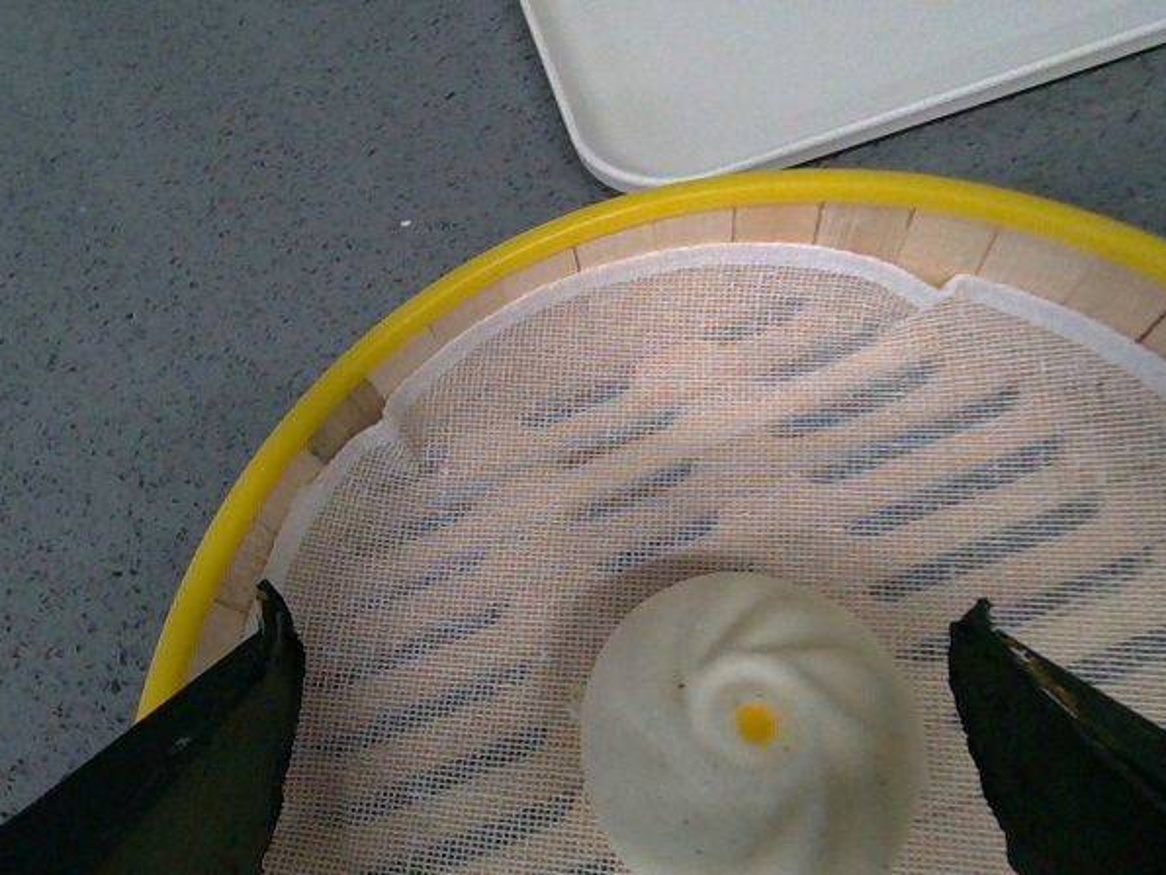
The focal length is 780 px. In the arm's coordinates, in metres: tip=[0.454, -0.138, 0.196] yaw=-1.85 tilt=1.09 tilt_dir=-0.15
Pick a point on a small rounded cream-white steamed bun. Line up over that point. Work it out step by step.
Small rounded cream-white steamed bun: at (754, 748)
Going straight down, the gripper lands at: (640, 706)
Error right in the image ~ 0.017 m
Error up in the image ~ -0.009 m
Image right, in the arm's axes = (cos(yaw), sin(yaw)) = (cos(-1.85), sin(-1.85)) = (-0.276, -0.961)
Image up, in the arm's axes = (-sin(yaw), cos(yaw)) = (0.961, -0.276)
Move = error right * image right + error up * image up = 0.017 * (-0.276, -0.961) + (-0.009) * (0.961, -0.276) = (-0.013, -0.014) m
Goal = tip + move = (0.454, -0.138) + (-0.013, -0.014) = (0.441, -0.152) m
Length of the move = sqrt((-0.013)**2 + (-0.014)**2) = 0.019 m
Already lined up (within 0.02 m)? 0.019 < 0.02, so yes
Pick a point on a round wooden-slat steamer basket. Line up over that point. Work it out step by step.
Round wooden-slat steamer basket: at (941, 230)
Going straight down, the gripper lands at: (640, 706)
Error right in the image ~ 0.066 m
Error up in the image ~ 0.090 m
Image right, in the arm's axes = (cos(yaw), sin(yaw)) = (cos(-1.85), sin(-1.85)) = (-0.276, -0.961)
Image up, in the arm's axes = (-sin(yaw), cos(yaw)) = (0.961, -0.276)
Move = error right * image right + error up * image up = 0.066 * (-0.276, -0.961) + 0.090 * (0.961, -0.276) = (0.068, -0.088) m
Goal = tip + move = (0.454, -0.138) + (0.068, -0.088) = (0.522, -0.226) m
Length of the move = sqrt(0.068**2 + (-0.088)**2) = 0.111 m
Already lined up (within 0.02 m)? 0.111 >= 0.02, so no
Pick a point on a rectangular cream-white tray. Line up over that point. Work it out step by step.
Rectangular cream-white tray: at (675, 89)
Going straight down, the gripper lands at: (640, 706)
Error right in the image ~ 0.020 m
Error up in the image ~ 0.211 m
Image right, in the arm's axes = (cos(yaw), sin(yaw)) = (cos(-1.85), sin(-1.85)) = (-0.276, -0.961)
Image up, in the arm's axes = (-sin(yaw), cos(yaw)) = (0.961, -0.276)
Move = error right * image right + error up * image up = 0.020 * (-0.276, -0.961) + 0.211 * (0.961, -0.276) = (0.197, -0.077) m
Goal = tip + move = (0.454, -0.138) + (0.197, -0.077) = (0.651, -0.215) m
Length of the move = sqrt(0.197**2 + (-0.077)**2) = 0.212 m
Already lined up (within 0.02 m)? 0.212 >= 0.02, so no
